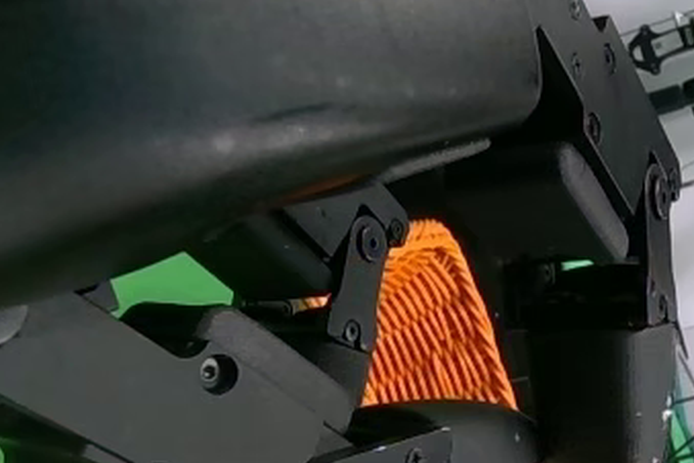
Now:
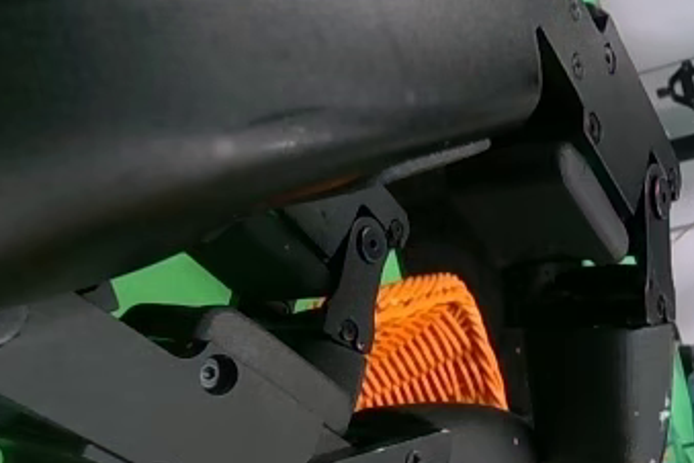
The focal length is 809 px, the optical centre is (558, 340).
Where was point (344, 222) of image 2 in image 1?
on the gripper
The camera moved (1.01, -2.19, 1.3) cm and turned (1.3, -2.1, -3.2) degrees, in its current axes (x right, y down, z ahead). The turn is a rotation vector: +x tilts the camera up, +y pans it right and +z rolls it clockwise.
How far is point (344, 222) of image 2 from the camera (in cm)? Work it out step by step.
Match in image 1: it moves with the camera, so can't triangulate
Estimated depth ≈ 13.0 cm
